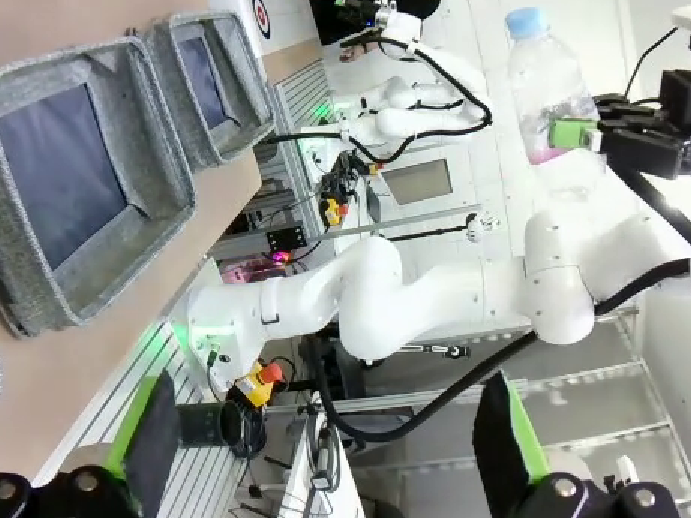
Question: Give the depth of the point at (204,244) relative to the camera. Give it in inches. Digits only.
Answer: 31.6

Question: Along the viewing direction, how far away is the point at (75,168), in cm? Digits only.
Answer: 52.1

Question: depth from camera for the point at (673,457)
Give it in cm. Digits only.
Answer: 256.8

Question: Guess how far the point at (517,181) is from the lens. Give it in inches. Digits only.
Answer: 132.0

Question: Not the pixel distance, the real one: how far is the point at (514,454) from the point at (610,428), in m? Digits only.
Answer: 3.360

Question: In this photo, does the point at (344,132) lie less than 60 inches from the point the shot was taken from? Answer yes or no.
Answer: No.

